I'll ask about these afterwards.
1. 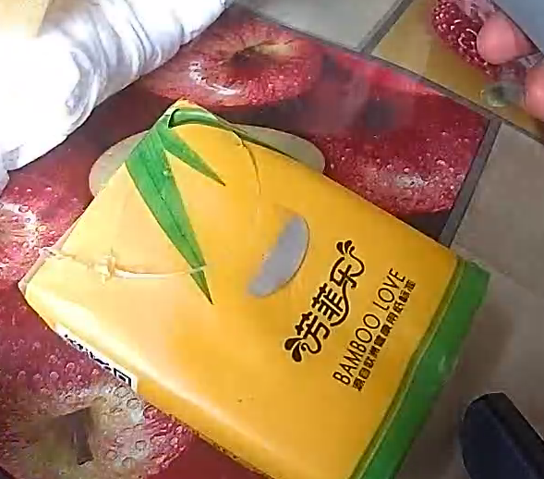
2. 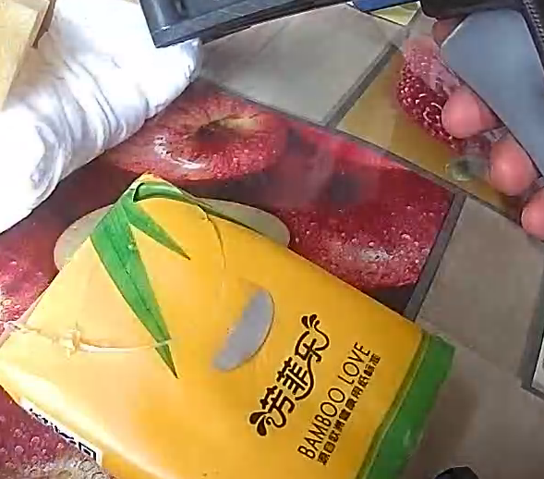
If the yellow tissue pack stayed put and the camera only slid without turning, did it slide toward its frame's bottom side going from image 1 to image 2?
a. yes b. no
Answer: b
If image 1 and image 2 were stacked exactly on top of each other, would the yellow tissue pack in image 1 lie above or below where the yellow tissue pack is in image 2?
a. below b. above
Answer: b
